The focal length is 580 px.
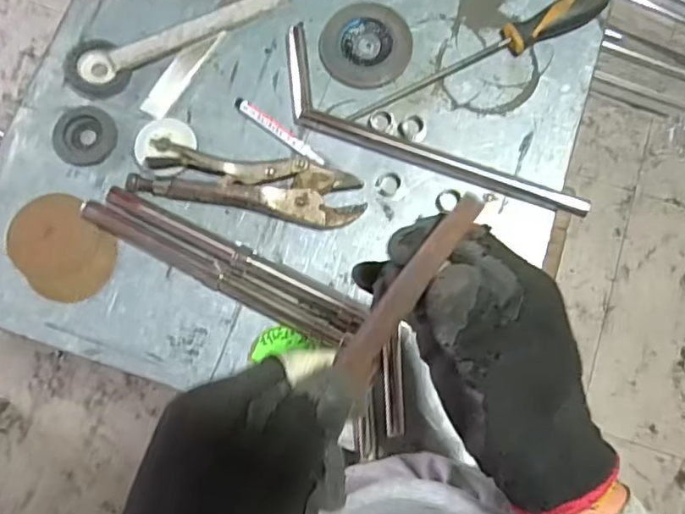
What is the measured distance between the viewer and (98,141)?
61.4 cm

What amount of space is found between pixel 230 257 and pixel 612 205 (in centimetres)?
121.9

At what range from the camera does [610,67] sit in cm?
153.9

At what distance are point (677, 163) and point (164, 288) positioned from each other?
1402 mm

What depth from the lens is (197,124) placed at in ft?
2.009

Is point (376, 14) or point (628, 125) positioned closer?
point (376, 14)

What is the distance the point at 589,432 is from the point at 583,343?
1203mm

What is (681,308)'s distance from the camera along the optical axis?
1385 mm

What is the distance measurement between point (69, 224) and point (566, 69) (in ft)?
1.725

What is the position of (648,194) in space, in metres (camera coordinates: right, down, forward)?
(0.800, -0.164, 1.434)

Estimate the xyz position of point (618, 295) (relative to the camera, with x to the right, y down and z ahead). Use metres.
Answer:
(0.696, 0.099, 1.400)

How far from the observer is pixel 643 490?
4.290 feet

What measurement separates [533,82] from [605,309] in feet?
3.220

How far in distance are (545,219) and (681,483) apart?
1134mm

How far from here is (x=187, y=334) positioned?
574mm

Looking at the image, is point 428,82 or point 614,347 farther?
point 614,347

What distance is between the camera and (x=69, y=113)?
0.616 m

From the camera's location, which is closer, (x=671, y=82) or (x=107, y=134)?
(x=107, y=134)

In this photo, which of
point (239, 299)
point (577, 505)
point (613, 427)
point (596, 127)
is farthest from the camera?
point (596, 127)

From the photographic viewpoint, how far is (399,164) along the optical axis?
585mm

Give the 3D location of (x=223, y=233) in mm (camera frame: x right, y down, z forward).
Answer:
(-113, -24, 582)

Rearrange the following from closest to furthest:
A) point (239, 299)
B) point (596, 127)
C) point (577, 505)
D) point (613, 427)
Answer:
point (577, 505) → point (239, 299) → point (613, 427) → point (596, 127)

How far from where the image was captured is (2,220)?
0.612m
